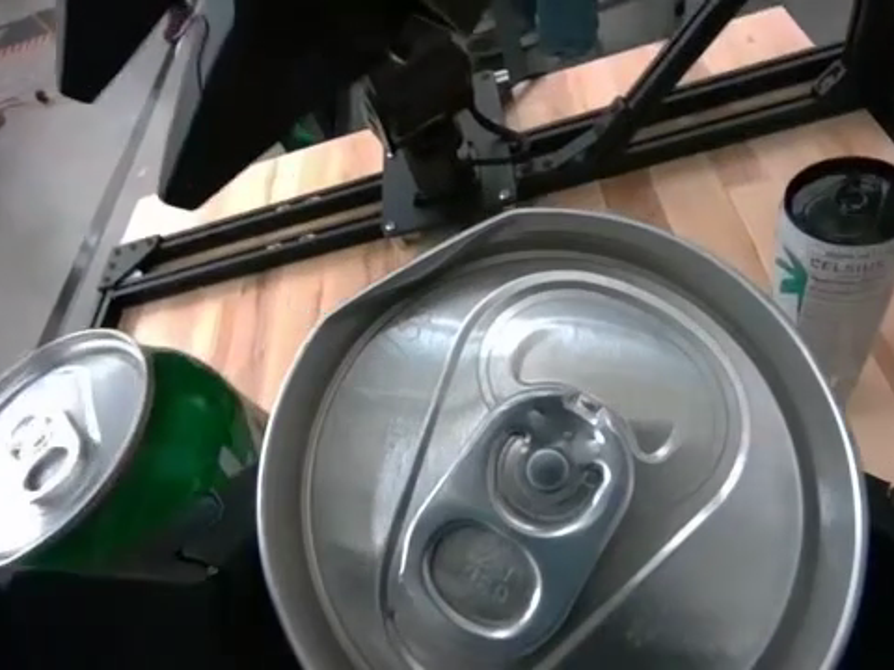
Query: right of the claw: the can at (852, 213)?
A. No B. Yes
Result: B. Yes
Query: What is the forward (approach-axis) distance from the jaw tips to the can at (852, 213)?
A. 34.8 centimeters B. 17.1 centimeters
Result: B. 17.1 centimeters
